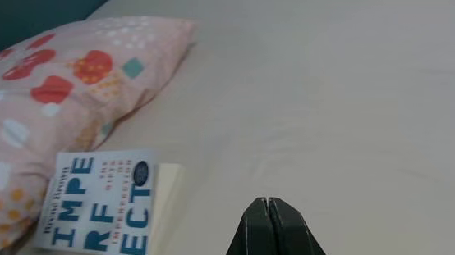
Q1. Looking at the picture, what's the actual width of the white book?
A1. 14.1cm.

